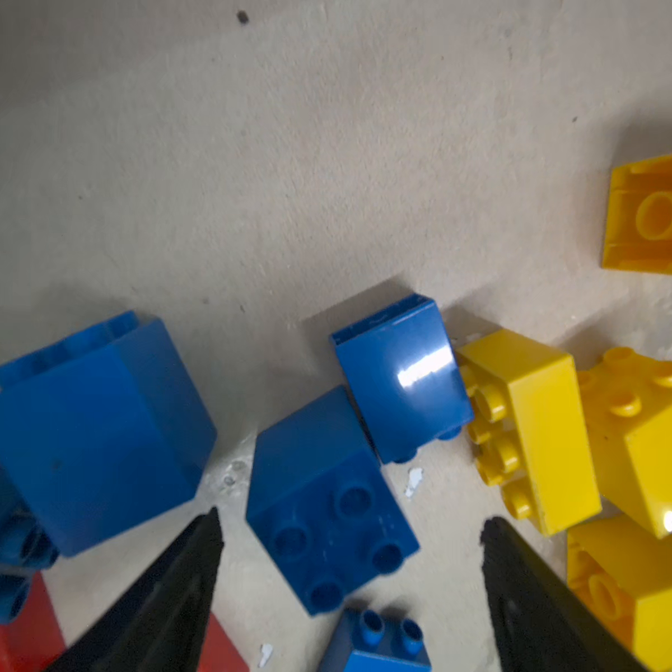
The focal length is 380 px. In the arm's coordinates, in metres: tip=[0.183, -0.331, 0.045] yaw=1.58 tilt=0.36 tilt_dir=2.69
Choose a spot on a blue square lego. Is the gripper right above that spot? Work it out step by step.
Blue square lego: at (328, 500)
Going straight down, the gripper lands at: (350, 543)
Offset right in the image ≈ -0.006 m
Offset up in the image ≈ 0.015 m
Image right, in the arm's axes = (cos(yaw), sin(yaw)) = (cos(1.58), sin(1.58)) = (-0.009, 1.000)
Image up, in the arm's axes = (-sin(yaw), cos(yaw)) = (-1.000, -0.009)
Move = offset right · image right + offset up · image up = -0.006 · (-0.009, 1.000) + 0.015 · (-1.000, -0.009) = (-0.015, -0.006) m
Target = tip + move = (0.183, -0.331) + (-0.015, -0.006) = (0.168, -0.337) m
Distance to move = √((-0.015)² + (-0.006)²) = 0.016 m
Lined up (within 0.02 m)? 0.016 < 0.02, so yes
